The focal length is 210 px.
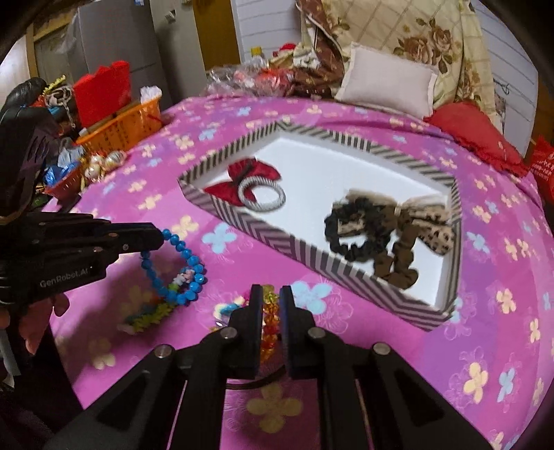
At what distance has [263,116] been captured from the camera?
1.637 feet

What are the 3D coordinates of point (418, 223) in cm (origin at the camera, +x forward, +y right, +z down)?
(17.4, 15.3, -1.3)

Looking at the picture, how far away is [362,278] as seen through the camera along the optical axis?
0.14m

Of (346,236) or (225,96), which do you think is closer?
(346,236)

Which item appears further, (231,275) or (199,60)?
(199,60)

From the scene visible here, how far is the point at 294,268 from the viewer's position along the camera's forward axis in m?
0.19

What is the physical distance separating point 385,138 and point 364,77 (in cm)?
52.4

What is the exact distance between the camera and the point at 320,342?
0.222 ft

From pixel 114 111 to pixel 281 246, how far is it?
0.67m

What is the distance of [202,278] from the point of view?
0.612 ft

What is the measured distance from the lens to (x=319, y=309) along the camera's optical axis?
161 millimetres

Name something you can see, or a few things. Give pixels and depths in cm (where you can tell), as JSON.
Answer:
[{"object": "leopard scrunchies", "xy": [380, 228], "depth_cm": 16.6}, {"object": "orange bead bracelet", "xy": [269, 321]}, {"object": "white floor strip", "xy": [319, 166], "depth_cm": 29.7}, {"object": "blue bead bracelet", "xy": [180, 267]}]

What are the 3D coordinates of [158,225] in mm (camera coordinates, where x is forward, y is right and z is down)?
(253, -144, -15)

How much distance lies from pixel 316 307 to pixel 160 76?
1642 mm

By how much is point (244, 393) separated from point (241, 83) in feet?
3.66

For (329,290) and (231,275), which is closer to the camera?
(329,290)

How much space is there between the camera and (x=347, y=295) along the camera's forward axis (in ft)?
0.55

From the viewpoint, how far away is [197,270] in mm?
192
